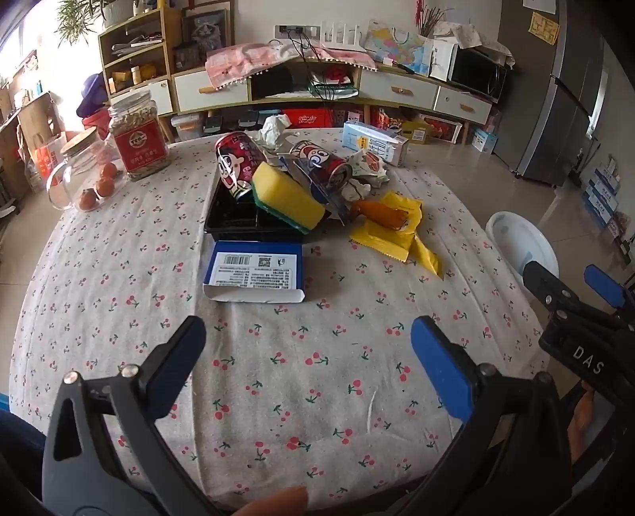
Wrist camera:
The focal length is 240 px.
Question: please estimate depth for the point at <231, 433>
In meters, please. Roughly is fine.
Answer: It's 0.14m away.

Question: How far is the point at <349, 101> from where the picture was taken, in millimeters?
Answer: Roughly 1095mm.

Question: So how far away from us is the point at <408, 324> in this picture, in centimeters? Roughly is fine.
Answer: Roughly 22cm from the viewpoint.

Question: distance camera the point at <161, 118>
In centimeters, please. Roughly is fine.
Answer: 100cm, roughly.

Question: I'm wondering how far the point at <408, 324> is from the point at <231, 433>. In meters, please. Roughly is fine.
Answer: Estimated: 0.19m.

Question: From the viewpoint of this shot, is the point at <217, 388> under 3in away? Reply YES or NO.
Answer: NO

